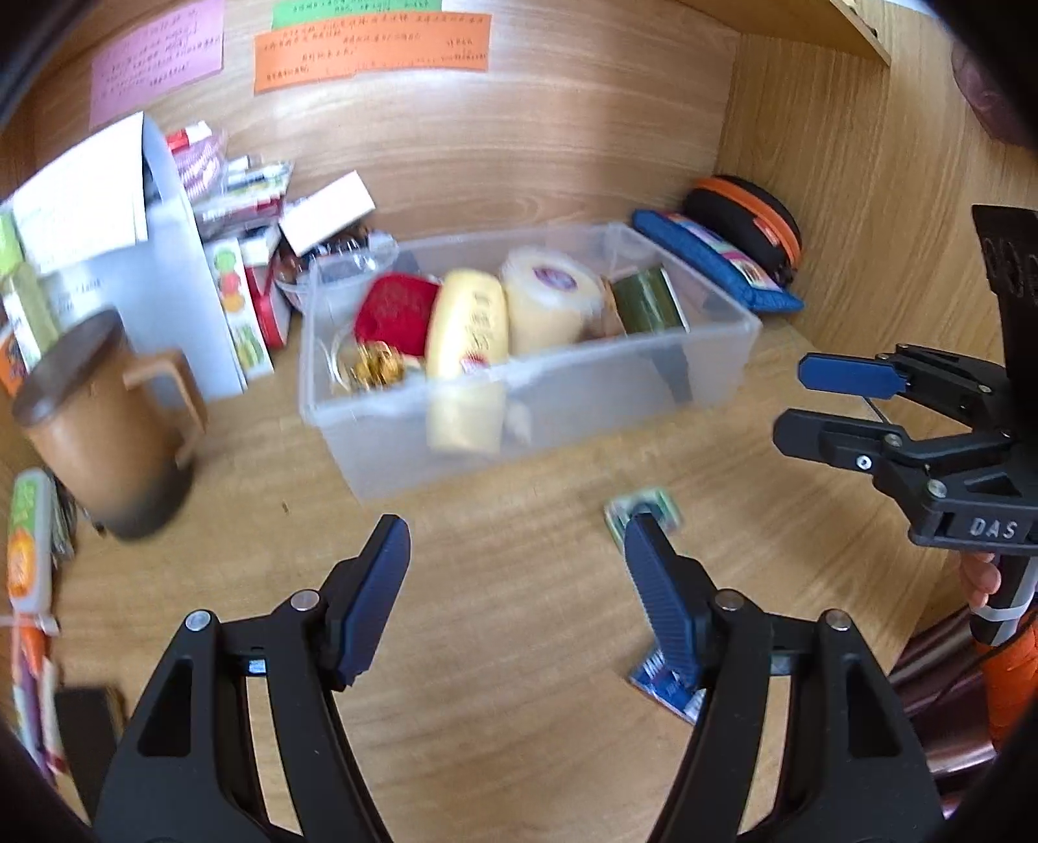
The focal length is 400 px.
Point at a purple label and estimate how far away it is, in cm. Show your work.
Position in the image: (556, 279)
Opposite edges: (533, 272), (577, 285)
Size in pixels = √((577 − 533)² + (285 − 272)²) = 46 px
True size ≈ 2.8 cm
Distance from the camera = focal length × true size / size in pixels = 400 × 2.8 / 46 = 24.3 cm
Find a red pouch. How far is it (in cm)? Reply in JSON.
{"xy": [394, 314], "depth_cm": 21.7}
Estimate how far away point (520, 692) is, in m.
0.14
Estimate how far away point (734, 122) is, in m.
0.34
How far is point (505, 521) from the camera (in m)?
0.20
